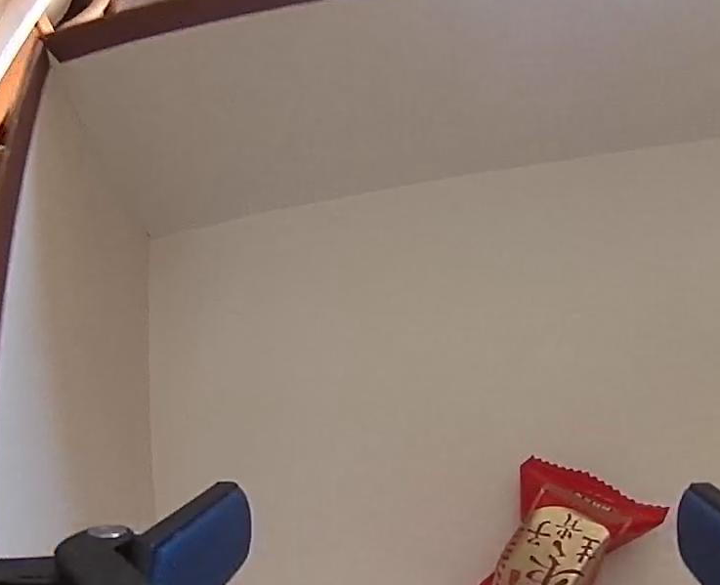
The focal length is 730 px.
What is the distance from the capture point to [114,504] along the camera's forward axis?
220mm

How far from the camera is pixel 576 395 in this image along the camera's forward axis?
0.840 ft

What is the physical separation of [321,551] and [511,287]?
0.407 ft

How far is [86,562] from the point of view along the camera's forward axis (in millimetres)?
88

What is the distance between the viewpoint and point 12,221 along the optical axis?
19.0 centimetres

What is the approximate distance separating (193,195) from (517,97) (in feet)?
0.447

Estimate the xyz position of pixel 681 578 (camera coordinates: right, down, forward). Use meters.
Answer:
(0.107, 0.098, 0.215)

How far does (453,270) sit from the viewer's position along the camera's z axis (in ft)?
0.946

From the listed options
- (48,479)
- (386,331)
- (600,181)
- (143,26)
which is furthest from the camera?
(600,181)

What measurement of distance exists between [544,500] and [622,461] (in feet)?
0.140

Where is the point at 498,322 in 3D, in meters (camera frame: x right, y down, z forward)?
(0.053, 0.011, 0.275)

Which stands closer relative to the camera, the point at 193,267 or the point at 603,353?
the point at 603,353

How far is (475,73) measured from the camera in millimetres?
258

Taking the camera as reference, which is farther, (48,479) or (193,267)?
(193,267)

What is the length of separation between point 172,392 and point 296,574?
8.7 centimetres

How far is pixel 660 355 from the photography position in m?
0.259

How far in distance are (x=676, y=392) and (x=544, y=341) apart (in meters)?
0.054

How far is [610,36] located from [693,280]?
104mm

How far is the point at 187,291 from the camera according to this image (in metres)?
0.300

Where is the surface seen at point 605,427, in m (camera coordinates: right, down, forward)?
(0.087, 0.049, 0.248)

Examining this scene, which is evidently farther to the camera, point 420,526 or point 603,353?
point 603,353

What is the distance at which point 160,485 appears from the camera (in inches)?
10.22

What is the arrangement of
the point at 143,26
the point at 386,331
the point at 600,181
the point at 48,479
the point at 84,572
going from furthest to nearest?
the point at 600,181 > the point at 386,331 > the point at 143,26 > the point at 48,479 > the point at 84,572
